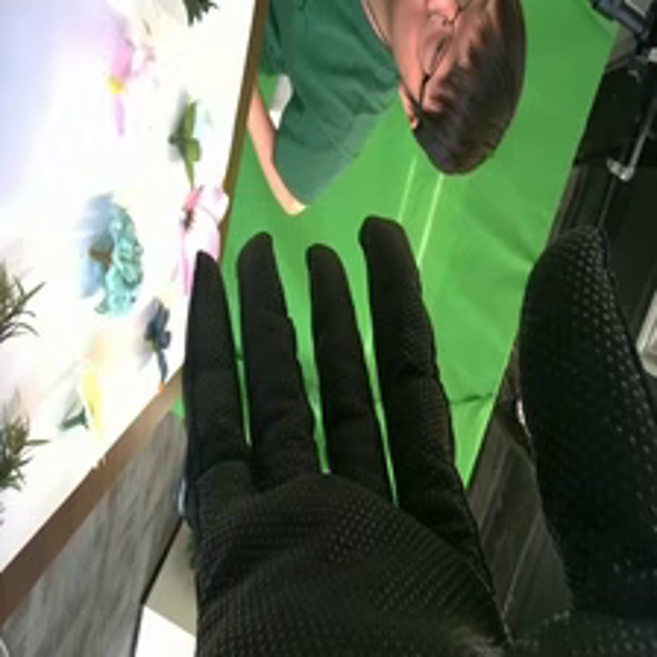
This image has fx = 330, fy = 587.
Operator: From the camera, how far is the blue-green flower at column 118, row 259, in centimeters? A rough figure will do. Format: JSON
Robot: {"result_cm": 23}
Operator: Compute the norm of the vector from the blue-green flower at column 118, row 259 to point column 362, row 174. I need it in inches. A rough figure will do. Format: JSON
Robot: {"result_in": 47}
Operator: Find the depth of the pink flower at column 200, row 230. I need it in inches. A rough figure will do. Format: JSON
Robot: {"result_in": 14}
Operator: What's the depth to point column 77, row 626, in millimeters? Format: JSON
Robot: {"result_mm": 1591}
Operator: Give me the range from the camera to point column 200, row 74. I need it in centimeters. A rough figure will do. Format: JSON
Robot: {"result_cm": 32}
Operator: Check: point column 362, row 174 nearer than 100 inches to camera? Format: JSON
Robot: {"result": true}
